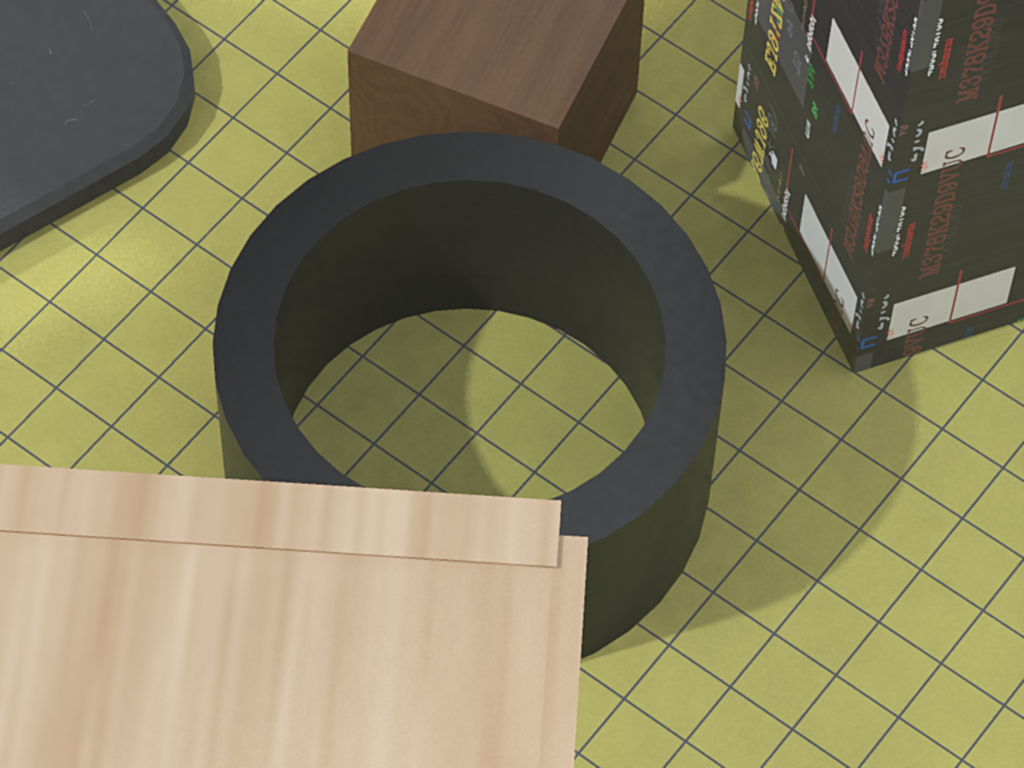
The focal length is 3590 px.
1. what's the real distance the spot at (938, 265) to the block located at (495, 70)
Use millimetres. Roughly is fine.
98
2. Tell me the distance between the camera and the block located at (495, 70). Use millimetres. Roughly is fine.
730
3. What's the straight distance from the spot at (267, 714) over to the spot at (835, 116)? Use millimetres. Roughly is fine.
319
4. farther from camera: the spot at (807, 203) than the spot at (222, 666)? Write 1 for yes and 0 for no.
1
5. distance from camera to the spot at (299, 702)? Use millimetres. Roughly is fine.
418
